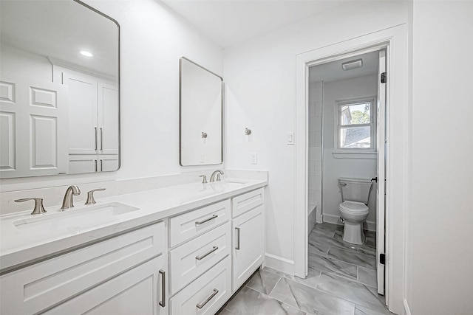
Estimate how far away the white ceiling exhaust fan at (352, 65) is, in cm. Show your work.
Edges: (341, 67), (362, 62)
Physical size ≈ 28.2 cm
Size in the image = √((362 - 341)² + (67 - 62)²) = 22 px
Focal length ≈ 210 px
Distance from the camera = focal length × physical size / size in the image = 210 × 28.2 / 22 = 269.2 cm
